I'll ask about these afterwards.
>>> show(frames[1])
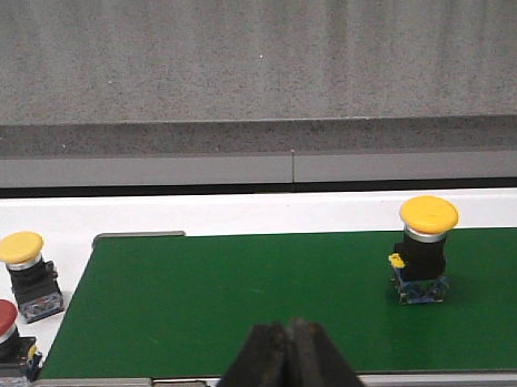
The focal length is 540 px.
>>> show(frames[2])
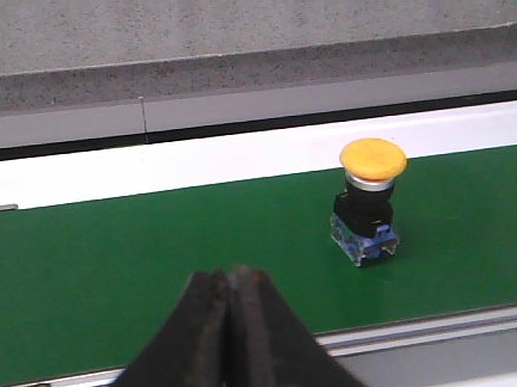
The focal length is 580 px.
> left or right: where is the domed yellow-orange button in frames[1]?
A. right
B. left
A
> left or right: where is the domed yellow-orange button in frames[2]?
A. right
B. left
A
